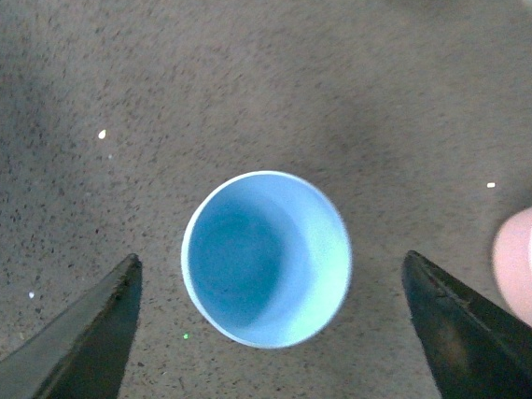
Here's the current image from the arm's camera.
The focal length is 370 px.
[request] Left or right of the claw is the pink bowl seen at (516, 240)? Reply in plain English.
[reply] The pink bowl seen at (516, 240) lies to the gripper's right.
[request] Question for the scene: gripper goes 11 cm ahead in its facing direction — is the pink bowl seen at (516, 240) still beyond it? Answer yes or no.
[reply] Yes.
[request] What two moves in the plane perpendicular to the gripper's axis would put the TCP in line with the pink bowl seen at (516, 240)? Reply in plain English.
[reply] Aligning the claw with the pink bowl seen at (516, 240) in the gripper's own frame takes 20.1 cm right and 11.0 cm down.
